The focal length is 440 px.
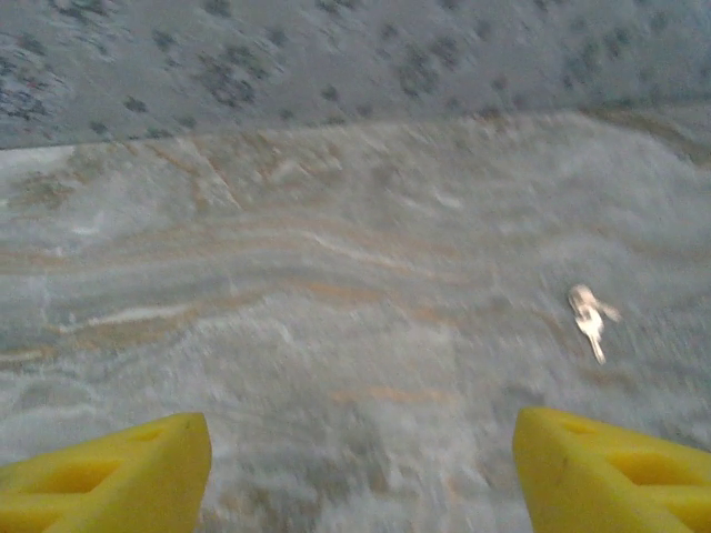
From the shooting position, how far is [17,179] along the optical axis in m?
0.246

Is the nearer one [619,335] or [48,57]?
[48,57]

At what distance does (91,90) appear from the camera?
0.235 metres

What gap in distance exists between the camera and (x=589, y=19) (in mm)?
251

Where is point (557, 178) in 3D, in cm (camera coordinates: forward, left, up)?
(29.2, -13.5, 6.0)

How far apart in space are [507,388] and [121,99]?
273 mm

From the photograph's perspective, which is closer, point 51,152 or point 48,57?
point 48,57

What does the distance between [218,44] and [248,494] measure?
22.8cm

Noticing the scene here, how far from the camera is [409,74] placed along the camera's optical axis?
26.7 cm

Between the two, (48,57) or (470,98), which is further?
(470,98)

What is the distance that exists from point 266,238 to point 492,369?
15.1cm

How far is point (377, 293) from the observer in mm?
252

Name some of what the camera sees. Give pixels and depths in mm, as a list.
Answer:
- key (586, 319): 260 mm
- patterned wall (332, 56): 243 mm

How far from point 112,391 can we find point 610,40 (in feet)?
1.164

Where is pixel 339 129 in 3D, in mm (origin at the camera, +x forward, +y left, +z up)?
(283, 12, 90)

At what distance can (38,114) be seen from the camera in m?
0.244

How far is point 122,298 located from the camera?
0.233m

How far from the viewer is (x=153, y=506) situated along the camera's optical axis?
0.071 meters
